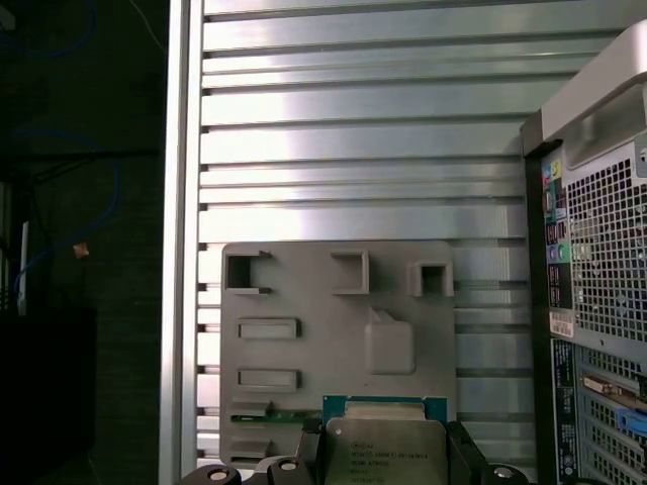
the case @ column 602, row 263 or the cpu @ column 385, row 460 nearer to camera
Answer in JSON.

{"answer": "cpu"}

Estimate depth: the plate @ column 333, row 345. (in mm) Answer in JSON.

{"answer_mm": 370}

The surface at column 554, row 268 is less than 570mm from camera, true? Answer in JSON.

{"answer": true}

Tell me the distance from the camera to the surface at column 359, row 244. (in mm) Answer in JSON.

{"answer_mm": 378}

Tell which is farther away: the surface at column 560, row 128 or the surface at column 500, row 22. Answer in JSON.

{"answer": "surface at column 500, row 22"}

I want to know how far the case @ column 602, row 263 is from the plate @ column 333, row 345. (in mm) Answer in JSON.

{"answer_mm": 222}

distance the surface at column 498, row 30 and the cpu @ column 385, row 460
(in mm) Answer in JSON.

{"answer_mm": 408}

